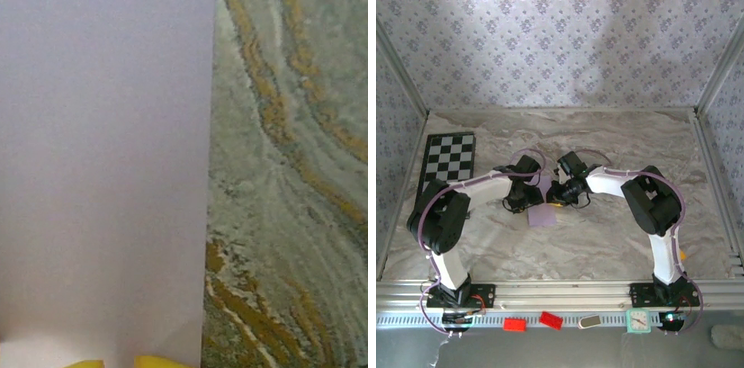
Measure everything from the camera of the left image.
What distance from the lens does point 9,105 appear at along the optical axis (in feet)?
0.284

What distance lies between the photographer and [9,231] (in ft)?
0.317

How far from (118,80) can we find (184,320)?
0.045 metres

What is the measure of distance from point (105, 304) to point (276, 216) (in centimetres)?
4.2

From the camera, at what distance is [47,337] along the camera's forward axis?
0.100 meters

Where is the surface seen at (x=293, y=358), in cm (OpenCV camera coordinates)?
(1.7, 2.8, 7.2)

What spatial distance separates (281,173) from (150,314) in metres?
0.039

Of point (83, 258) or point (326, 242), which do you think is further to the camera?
point (83, 258)

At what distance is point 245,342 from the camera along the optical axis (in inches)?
2.99

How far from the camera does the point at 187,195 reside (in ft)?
0.245

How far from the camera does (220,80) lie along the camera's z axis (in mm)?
67

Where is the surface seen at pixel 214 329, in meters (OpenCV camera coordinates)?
(0.005, 0.026, 0.079)

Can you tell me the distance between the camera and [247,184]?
0.069 meters

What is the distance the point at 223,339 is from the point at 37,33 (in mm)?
65

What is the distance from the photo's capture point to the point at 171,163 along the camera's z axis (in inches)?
2.93

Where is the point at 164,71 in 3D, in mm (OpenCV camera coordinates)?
(-3, -18, 71)

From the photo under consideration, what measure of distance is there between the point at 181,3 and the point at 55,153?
1.45 inches

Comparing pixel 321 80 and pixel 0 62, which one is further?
pixel 0 62

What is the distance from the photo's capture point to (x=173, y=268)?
0.080 metres
